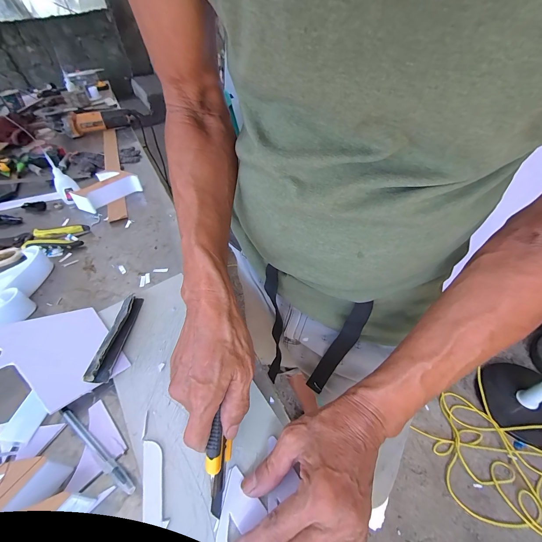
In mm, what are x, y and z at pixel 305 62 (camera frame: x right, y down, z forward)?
(21, -127, 171)

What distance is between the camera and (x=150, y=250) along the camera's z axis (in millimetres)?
524

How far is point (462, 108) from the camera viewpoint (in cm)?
15.3

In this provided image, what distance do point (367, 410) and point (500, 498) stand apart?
0.97m

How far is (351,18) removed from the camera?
14.2 centimetres

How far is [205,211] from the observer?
0.29m

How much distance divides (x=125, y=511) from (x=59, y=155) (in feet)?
3.07

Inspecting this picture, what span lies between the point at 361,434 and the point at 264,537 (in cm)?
10.6

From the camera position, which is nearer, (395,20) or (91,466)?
(395,20)

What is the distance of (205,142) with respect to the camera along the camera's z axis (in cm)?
31.0

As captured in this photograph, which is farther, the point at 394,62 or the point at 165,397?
the point at 165,397

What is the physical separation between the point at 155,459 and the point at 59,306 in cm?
29.9

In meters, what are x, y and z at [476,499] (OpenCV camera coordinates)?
(0.603, 0.670, 0.824)

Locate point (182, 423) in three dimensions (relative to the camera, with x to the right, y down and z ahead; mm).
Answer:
(-96, 164, 303)

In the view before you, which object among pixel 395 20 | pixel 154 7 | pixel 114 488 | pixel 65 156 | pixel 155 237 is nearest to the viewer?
pixel 395 20

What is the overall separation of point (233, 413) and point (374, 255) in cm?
18.8

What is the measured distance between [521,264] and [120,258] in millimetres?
551

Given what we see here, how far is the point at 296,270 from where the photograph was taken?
0.31m

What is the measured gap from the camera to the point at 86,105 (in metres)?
1.18

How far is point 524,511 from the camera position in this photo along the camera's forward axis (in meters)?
0.79

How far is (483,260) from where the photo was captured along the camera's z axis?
10.01 inches

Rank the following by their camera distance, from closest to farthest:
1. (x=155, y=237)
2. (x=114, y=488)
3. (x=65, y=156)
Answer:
(x=114, y=488)
(x=155, y=237)
(x=65, y=156)

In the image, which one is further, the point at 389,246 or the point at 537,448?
the point at 537,448
